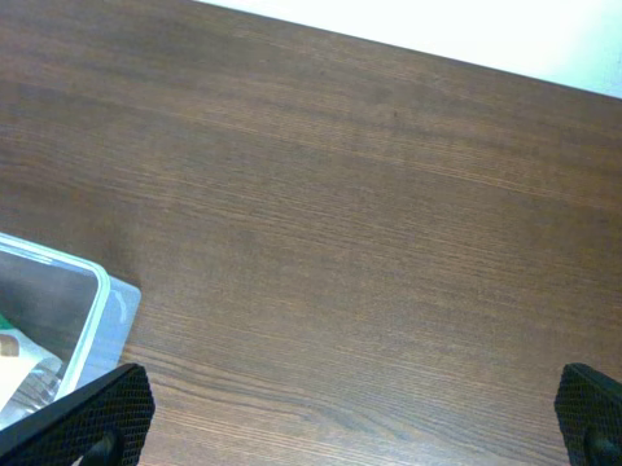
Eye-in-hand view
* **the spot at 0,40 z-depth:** 49.5 cm
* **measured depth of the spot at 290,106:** 47.7 cm
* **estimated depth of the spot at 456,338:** 41.8 cm
